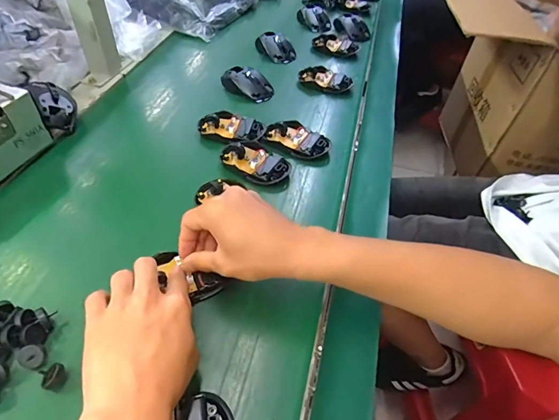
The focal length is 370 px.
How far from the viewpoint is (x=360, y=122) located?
588 mm

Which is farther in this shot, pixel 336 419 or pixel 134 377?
pixel 336 419

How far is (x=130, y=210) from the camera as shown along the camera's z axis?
56.0 cm

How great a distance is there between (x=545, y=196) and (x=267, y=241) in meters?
0.584

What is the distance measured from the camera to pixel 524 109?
81.6cm

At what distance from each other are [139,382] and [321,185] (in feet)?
1.053

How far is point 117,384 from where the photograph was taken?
22.9 centimetres

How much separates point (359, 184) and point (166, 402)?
340 mm

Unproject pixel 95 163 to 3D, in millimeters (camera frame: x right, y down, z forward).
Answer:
(-267, -68, 539)

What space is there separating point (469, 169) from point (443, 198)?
350 mm

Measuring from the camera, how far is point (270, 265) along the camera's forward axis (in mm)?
308

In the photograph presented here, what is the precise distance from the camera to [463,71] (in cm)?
109.7

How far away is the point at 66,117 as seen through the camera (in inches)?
20.28

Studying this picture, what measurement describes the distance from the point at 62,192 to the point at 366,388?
44.6cm

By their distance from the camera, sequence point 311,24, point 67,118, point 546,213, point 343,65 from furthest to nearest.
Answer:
point 311,24 > point 343,65 > point 546,213 > point 67,118

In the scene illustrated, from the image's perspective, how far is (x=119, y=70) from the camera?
635 mm

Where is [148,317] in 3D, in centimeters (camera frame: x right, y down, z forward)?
(-9.4, 7.7, 26.6)

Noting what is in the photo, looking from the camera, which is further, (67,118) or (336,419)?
(67,118)

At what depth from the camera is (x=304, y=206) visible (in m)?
0.460

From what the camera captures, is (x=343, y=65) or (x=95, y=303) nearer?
(x=95, y=303)

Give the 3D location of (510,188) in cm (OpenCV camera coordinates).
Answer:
(42.7, -4.1, 68.9)

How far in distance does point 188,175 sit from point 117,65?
22.7 centimetres

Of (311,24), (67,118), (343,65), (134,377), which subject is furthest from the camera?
(311,24)
